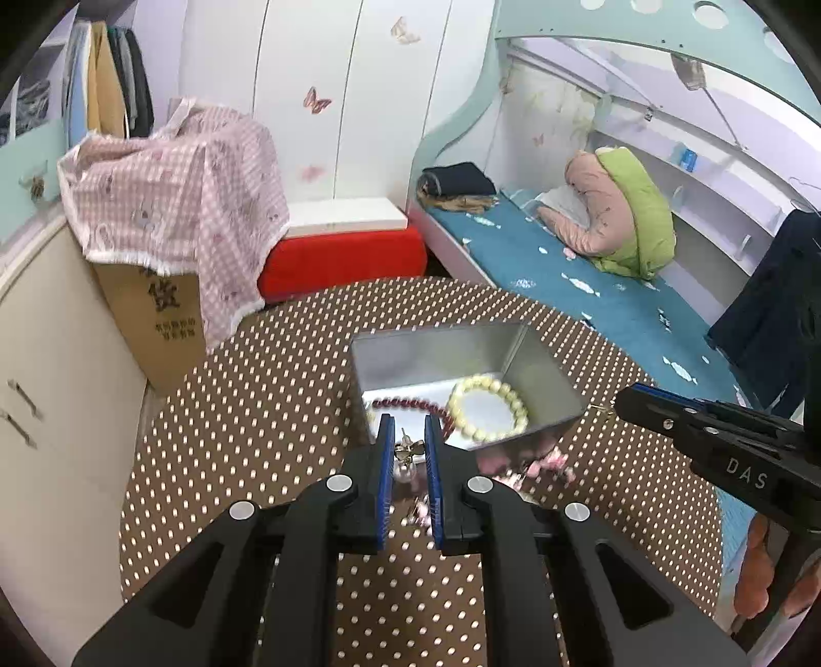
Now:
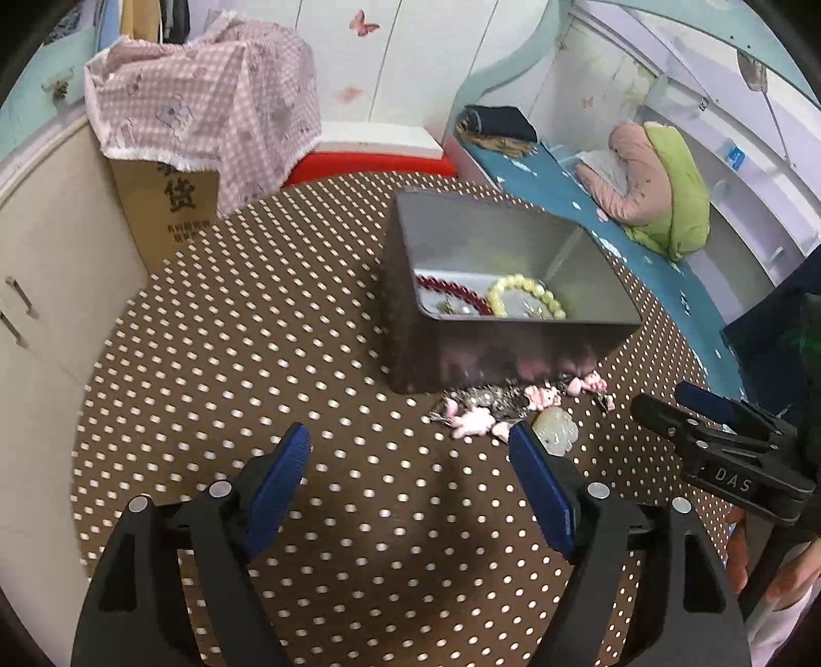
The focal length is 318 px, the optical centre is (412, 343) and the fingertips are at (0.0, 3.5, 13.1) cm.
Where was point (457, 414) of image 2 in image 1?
[430, 513]
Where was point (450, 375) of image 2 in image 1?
[419, 485]
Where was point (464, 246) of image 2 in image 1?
[422, 359]
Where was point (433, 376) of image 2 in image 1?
[405, 489]
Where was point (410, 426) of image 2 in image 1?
[392, 528]
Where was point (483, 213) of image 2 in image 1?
[433, 334]
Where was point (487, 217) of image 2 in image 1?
[437, 337]
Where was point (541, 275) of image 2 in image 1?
[498, 368]
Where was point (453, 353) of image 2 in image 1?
[419, 469]
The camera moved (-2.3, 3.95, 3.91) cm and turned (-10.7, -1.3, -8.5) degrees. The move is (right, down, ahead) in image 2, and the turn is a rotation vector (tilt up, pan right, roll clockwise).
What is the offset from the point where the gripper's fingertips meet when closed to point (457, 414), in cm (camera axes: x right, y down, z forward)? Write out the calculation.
In image 1: (430, 513)
Lens distortion: large, but it mostly cancels out here
Corrected for the turn = (430, 513) rotated by (10.7, 1.3, 8.5) degrees = (416, 444)
Shift in x = 416 − 457 = -41 px
Pixels from centre = 416 − 412 = 4 px
Depth = (focal length × move right − pixels from centre × move ahead) / shift = (318 × (-2.3) − 4 × 3.91) / (-41) = (-731.4 − 15.64) / (-41) = -747.04 / (-41) = 18.2 cm
Right of the camera = (x − centre x) × depth / focal length = (457 − 412) × 18.2 / 318 = 2.6 cm
Down from the camera = (y − centre y) × depth / focal length = (414 − 343) × 18.2 / 318 = 4.1 cm
From the fingertips = (right, down, depth) − fingertips = (2.6, 4.1, 18.2) − (0.0, 3.5, 13.1) = (2.6, 0.6, 5.1) cm
Between the fingers? no
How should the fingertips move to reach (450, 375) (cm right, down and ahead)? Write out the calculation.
In image 1: (419, 485)
Lens distortion: too large to triangulate
Depth by eye ≈ 16.1 cm
Right of the camera = (x − centre x) × depth / focal length = (450 − 412) × 16.1 / 318 = 1.9 cm
Down from the camera = (y − centre y) × depth / focal length = (375 − 343) × 16.1 / 318 = 1.6 cm
From the fingertips = (right, down, depth) − fingertips = (1.9, 1.6, 16.1) − (0.0, 3.5, 13.1) = (1.9, -1.9, 3.0) cm
Between the fingers? no
